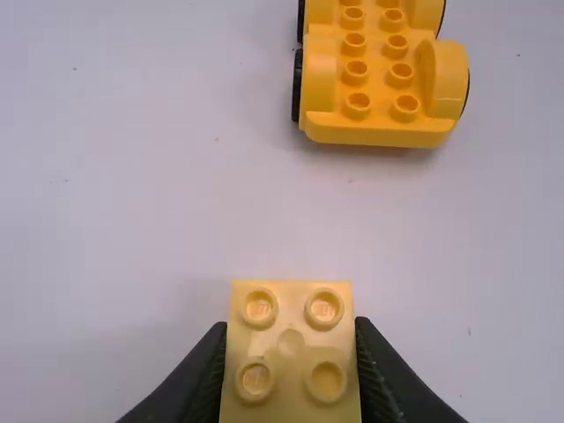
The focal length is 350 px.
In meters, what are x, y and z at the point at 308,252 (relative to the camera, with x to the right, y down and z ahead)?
(0.007, 0.013, 0.118)

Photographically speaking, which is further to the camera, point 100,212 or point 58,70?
point 58,70

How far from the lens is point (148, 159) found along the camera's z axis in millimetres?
133

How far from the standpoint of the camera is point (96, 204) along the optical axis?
124mm

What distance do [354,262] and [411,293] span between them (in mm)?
21

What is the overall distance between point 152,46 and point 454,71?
134mm

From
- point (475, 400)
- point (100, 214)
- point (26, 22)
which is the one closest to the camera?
point (475, 400)

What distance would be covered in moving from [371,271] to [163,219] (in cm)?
7.4

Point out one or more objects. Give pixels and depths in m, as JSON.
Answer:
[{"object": "yellow block", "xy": [290, 353], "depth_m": 0.081}]

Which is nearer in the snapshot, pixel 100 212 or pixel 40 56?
pixel 100 212

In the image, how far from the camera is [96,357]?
10.1 cm

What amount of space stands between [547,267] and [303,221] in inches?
3.35

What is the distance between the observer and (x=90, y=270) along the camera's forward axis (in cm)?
11.3

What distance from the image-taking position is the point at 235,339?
0.271 feet

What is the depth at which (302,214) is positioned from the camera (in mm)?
124

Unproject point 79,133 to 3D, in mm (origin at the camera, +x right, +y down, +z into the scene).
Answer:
(-85, -33, 138)

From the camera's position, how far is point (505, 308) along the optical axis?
11.0 cm

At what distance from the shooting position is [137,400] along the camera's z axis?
0.10 metres
